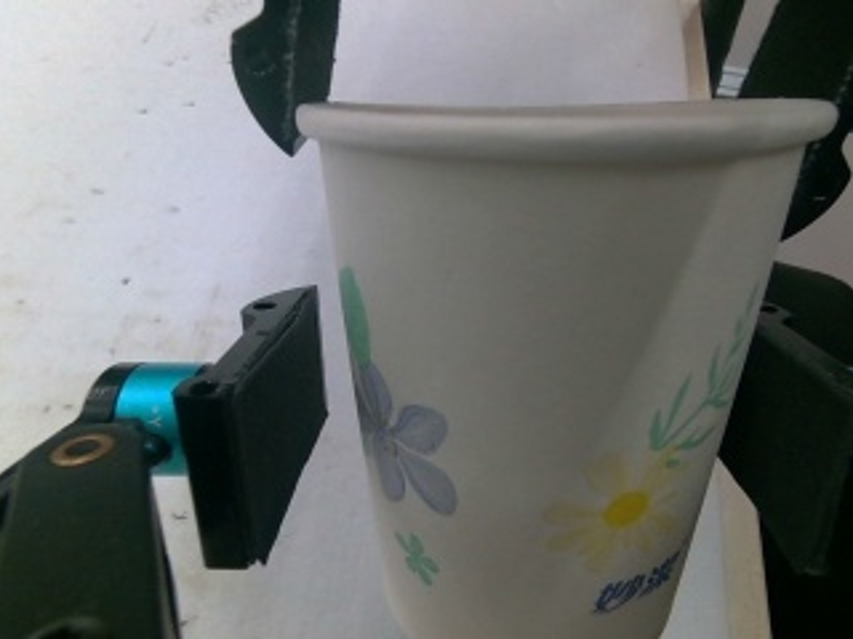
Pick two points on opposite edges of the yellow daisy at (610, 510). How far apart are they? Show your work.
Actual size ≈ 1.4 cm
Opposite edges: (550, 537), (665, 487)
Size in the image = √((665 - 550)² + (537 - 487)²) = 125 px
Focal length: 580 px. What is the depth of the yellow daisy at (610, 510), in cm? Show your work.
Distance from the camera = focal length · actual size / size in the image = 580 · 1.4 / 125 = 6.5 cm
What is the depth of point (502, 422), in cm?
5.7
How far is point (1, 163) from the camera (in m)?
0.225
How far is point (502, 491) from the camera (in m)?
0.061
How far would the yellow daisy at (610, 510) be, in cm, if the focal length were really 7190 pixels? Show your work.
Distance from the camera = focal length · actual size / size in the image = 7190 · 1.4 / 125 = 80.5 cm
